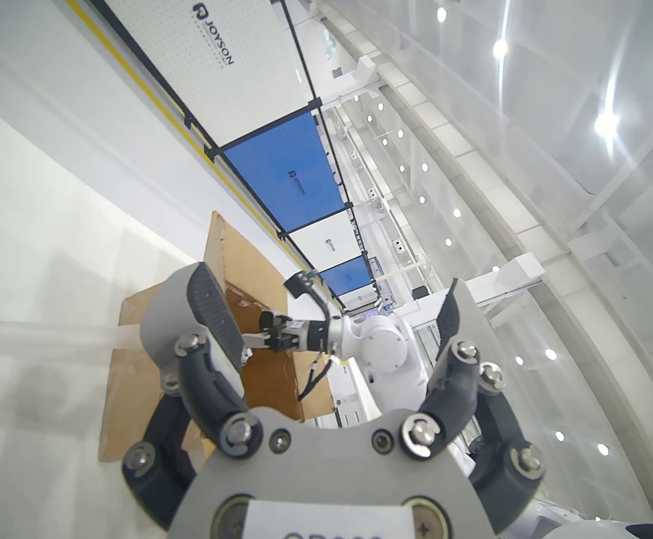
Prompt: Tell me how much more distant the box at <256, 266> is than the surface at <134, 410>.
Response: 26.3 centimetres

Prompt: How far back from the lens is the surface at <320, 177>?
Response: 288.0 centimetres

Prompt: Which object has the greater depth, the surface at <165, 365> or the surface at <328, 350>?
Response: the surface at <328, 350>

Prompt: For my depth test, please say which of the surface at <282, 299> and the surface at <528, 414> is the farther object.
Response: the surface at <528, 414>

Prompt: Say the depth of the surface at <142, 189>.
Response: 133.5 centimetres

